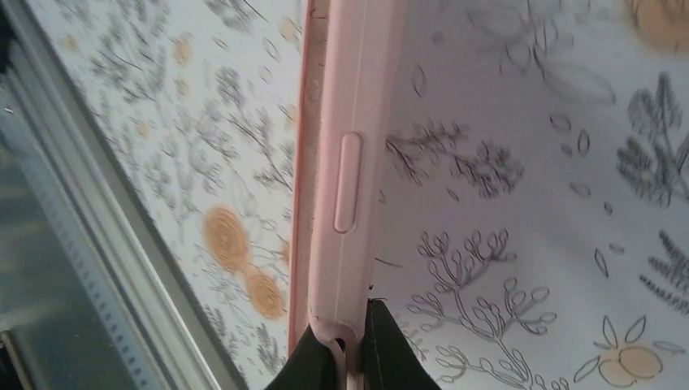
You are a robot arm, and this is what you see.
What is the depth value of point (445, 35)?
4.6 in
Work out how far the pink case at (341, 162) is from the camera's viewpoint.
2.4 in
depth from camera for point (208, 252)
8.5 in
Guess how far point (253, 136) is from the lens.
6.8 in
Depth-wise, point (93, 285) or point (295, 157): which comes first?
point (295, 157)
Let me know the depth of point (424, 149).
5.1 in
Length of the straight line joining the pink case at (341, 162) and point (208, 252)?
7.2 in
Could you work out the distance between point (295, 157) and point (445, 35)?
3.1 in
